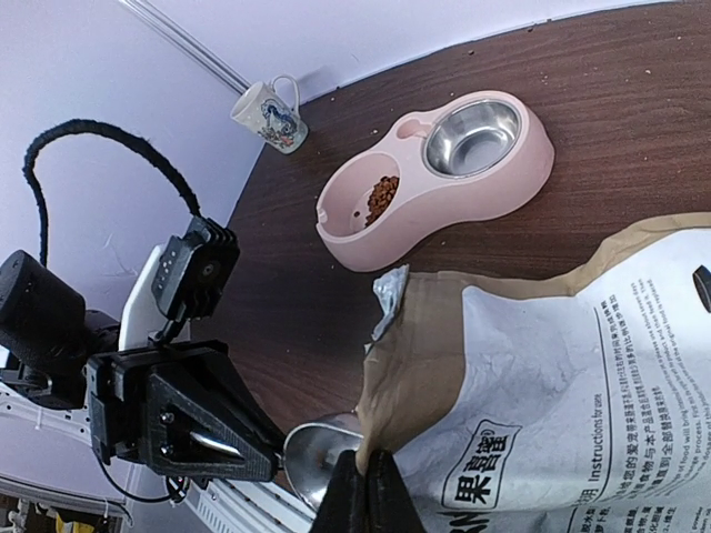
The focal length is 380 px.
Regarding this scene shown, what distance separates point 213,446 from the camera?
17.4cm

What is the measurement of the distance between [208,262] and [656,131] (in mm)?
416

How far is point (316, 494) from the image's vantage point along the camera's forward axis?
15.6cm

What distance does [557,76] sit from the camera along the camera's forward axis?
39.7cm

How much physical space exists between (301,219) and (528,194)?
362 millimetres

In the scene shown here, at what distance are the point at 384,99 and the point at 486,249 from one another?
0.373m

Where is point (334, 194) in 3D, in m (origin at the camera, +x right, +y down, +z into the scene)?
(-0.035, -0.092, 0.499)

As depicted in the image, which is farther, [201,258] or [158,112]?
[158,112]

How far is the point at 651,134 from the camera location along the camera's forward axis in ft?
0.948

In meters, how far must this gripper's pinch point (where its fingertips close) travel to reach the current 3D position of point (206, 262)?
0.135

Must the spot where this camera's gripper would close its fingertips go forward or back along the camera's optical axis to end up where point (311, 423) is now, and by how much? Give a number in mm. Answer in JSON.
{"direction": "forward", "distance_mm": 58}

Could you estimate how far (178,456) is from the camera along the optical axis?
171 mm

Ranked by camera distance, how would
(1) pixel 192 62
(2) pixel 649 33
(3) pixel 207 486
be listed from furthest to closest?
(1) pixel 192 62 > (3) pixel 207 486 > (2) pixel 649 33

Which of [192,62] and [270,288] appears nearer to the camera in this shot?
[270,288]

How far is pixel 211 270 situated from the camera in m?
0.191

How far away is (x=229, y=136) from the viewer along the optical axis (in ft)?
2.746

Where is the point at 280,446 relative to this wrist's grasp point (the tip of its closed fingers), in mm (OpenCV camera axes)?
(-41, 36, 77)

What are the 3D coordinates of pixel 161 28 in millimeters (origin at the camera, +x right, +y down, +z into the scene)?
(-458, -541, 665)

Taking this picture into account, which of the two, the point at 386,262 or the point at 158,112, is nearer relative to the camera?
the point at 386,262

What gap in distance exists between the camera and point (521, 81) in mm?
431

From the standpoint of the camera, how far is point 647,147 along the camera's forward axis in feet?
0.947

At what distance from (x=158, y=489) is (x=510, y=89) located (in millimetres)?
866

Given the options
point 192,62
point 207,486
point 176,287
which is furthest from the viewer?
point 192,62

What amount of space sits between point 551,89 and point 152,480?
2.978 ft

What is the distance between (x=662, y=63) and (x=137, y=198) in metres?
0.900

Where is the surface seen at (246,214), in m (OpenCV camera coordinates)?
(-0.233, -0.100, 0.737)

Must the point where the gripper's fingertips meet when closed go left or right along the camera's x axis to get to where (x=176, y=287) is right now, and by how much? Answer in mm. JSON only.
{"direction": "left", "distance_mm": 96}
